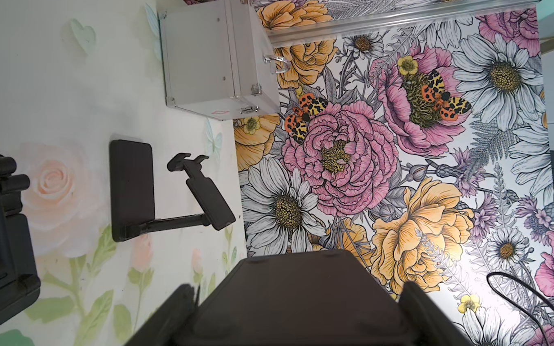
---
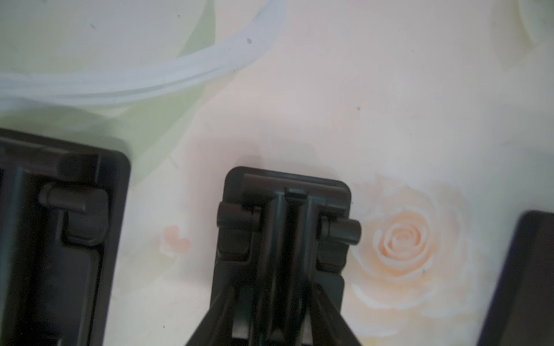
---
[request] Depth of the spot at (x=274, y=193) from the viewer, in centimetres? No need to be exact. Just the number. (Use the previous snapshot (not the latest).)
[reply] 91
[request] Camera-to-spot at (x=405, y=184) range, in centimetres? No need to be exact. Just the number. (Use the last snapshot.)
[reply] 12
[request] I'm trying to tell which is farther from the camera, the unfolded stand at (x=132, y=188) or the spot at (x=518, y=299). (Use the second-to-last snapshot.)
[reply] spot at (x=518, y=299)
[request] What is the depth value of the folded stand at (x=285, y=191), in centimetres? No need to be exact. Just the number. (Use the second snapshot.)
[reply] 9
